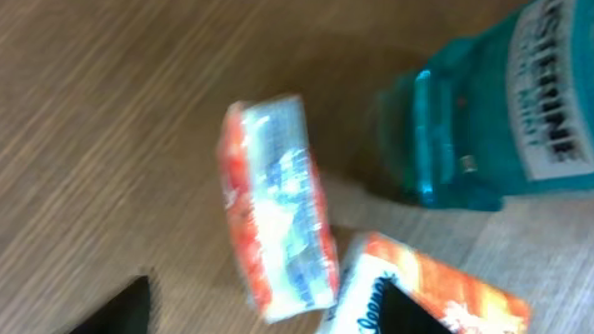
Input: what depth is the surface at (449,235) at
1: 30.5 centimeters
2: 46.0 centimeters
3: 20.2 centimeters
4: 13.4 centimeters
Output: 3
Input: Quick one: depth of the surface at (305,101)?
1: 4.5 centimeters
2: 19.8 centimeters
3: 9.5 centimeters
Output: 2
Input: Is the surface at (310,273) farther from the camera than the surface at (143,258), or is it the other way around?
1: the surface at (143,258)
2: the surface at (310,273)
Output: 1
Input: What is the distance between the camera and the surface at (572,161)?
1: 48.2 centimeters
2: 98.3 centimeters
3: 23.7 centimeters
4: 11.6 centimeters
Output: 4
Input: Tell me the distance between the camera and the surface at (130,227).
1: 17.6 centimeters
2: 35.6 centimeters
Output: 1
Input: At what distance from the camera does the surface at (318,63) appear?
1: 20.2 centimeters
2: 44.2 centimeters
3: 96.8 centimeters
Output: 1
